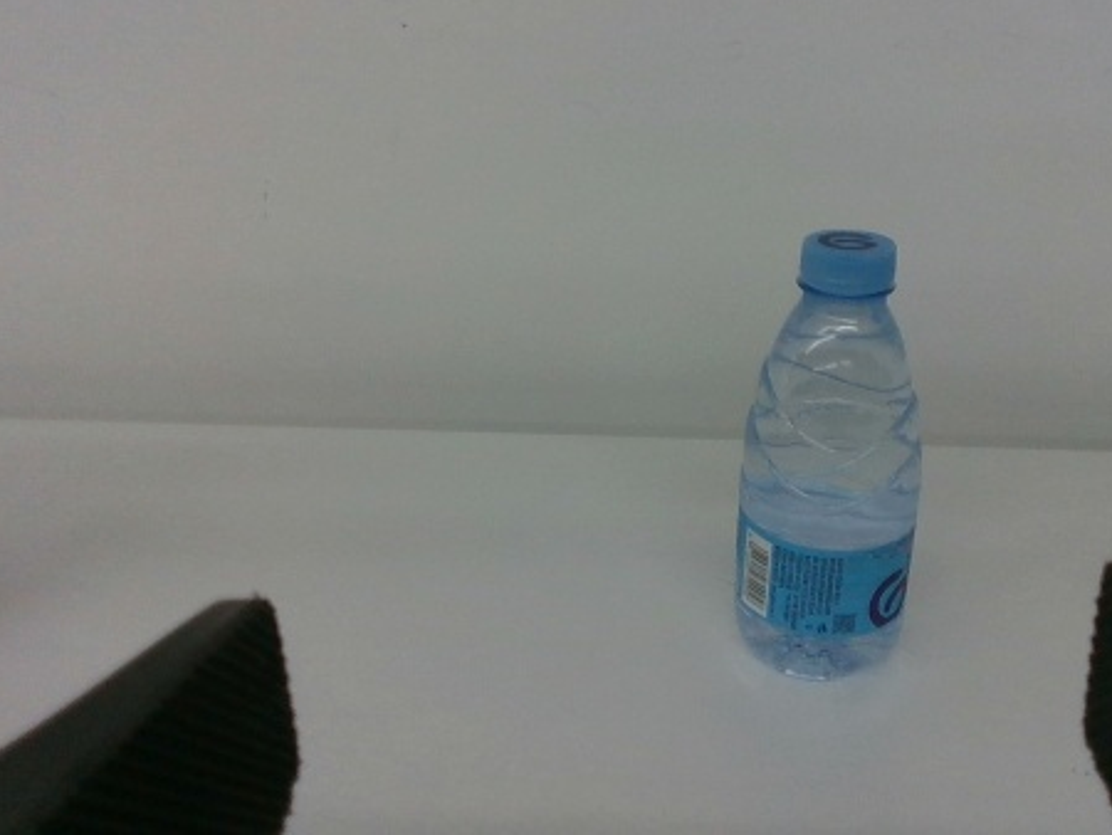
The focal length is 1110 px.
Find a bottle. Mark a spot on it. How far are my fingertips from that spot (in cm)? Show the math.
Where the fingertips would meet: at (703, 696), depth ≈ 11.9 cm
Bottle: at (831, 473), depth ≈ 37.0 cm
Forward = object depth - fingertip depth = 37.0 - 11.9 = 25.1 cm
Right of the fingertips ≈ 5.8 cm
Down from the fingertips ≈ -0.6 cm
Distance = √(forward² + right² + down²) = √(25.1² + 5.8² + (-0.6)²) = 25.8 cm
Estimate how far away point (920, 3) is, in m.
0.565
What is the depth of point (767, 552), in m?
0.385
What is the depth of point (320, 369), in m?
0.664
